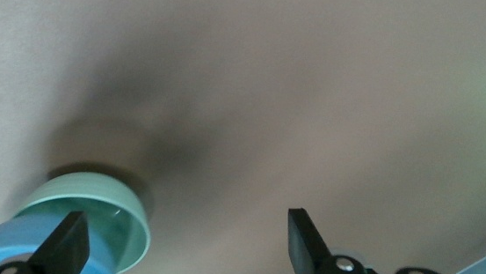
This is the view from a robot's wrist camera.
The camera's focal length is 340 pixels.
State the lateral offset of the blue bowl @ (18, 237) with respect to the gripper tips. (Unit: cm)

It's 12.5 centimetres to the left.

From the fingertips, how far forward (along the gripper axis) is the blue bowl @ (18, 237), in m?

The blue bowl @ (18, 237) is 0.069 metres ahead.

